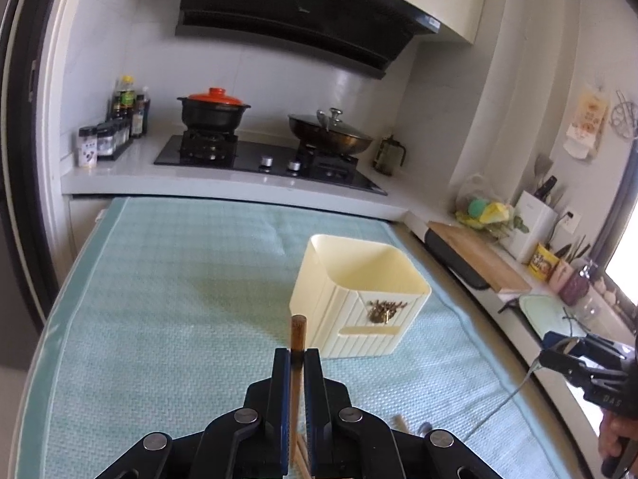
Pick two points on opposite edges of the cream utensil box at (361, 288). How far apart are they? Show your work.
Real span: about 17.6 cm
Endpoints: (351, 356), (369, 241)
Apparent span = sqrt((369 - 351)^2 + (356 - 241)^2) = 116 px
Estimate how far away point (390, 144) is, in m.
1.175
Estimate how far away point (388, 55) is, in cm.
89.2
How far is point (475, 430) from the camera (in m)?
0.336
